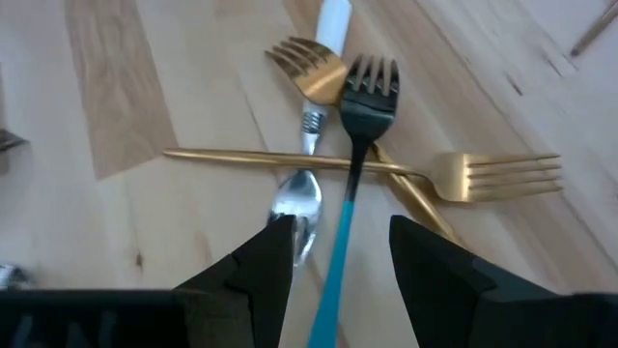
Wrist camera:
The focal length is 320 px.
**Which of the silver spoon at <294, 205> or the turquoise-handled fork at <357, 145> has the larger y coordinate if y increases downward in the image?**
the silver spoon

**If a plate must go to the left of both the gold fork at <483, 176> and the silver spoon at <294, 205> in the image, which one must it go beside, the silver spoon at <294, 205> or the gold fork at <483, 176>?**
the silver spoon

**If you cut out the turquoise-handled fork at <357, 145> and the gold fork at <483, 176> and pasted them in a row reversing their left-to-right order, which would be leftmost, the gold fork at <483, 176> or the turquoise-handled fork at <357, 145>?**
the gold fork

